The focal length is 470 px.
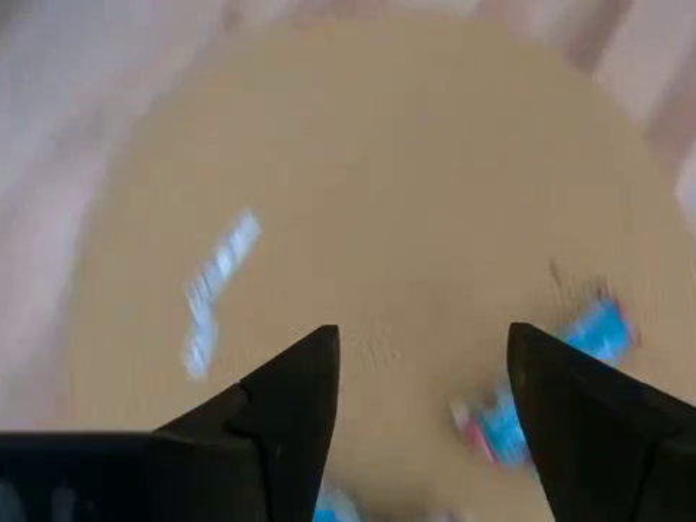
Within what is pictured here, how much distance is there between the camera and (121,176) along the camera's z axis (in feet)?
0.77

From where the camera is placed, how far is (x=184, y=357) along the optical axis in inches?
9.29

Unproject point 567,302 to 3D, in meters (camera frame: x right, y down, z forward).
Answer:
(0.133, 0.025, 0.274)

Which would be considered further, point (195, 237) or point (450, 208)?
point (450, 208)

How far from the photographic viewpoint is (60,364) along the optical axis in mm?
228

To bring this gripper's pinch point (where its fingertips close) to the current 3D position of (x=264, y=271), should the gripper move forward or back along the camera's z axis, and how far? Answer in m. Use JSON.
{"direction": "forward", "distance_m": 0.136}

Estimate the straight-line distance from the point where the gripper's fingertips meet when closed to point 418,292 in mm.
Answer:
151

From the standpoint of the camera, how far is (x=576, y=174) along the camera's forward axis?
0.28 metres

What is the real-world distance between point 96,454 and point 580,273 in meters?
0.29

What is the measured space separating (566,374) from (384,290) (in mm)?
181

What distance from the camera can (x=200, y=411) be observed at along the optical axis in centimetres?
6.8

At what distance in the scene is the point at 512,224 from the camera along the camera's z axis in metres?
0.27

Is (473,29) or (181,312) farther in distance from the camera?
(473,29)

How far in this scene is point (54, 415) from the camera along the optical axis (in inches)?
8.93

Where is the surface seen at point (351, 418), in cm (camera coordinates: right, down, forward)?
(0.2, 8.3, 24.9)

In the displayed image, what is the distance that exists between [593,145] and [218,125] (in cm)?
22.3

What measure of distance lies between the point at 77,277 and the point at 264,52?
0.14m

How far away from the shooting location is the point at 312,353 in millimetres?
89

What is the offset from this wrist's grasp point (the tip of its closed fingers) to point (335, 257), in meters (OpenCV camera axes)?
(-0.025, -0.022, 0.143)

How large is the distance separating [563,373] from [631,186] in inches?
10.41

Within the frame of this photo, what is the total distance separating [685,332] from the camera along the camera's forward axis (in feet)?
0.95

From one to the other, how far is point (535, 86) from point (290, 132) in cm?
15.1

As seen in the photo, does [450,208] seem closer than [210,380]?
No

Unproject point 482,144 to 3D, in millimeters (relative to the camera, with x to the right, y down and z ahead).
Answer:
(78, -68, 269)

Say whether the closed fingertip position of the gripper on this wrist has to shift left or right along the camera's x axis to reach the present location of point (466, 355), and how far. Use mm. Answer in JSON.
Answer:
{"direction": "right", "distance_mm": 48}
